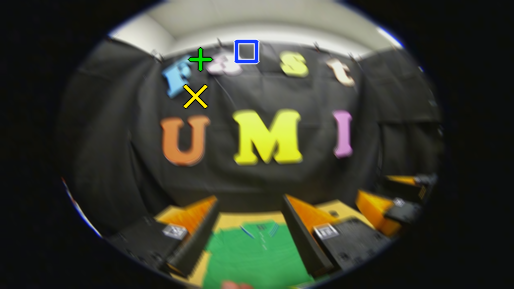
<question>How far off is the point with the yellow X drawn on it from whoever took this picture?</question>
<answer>The depth of the point with the yellow X drawn on it is 66.3 cm.</answer>
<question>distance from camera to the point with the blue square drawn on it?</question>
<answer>In this image, the depth of the point with the blue square drawn on it is roughly 69.5 cm.</answer>
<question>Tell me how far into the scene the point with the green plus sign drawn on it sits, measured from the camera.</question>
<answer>The distance from the camera to the point with the green plus sign drawn on it is 68.0 cm.</answer>
